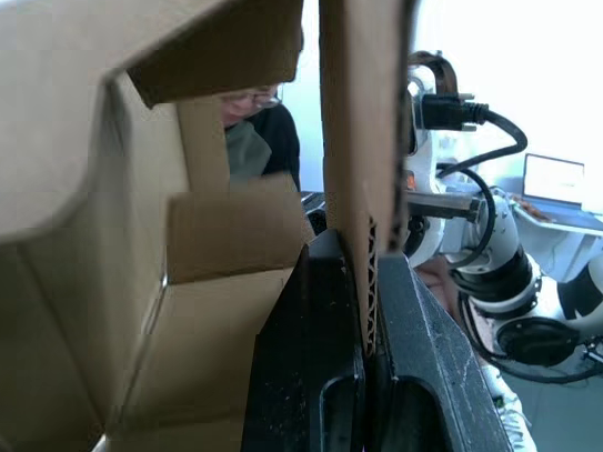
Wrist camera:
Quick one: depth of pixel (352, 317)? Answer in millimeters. 68 millimeters
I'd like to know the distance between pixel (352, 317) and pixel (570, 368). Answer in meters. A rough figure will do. 0.44 meters
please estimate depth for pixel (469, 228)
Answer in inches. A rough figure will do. 13 inches
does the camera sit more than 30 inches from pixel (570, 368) no
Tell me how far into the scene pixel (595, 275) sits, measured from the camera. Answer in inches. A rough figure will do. 14 inches
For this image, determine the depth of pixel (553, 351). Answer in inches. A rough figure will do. 15 inches
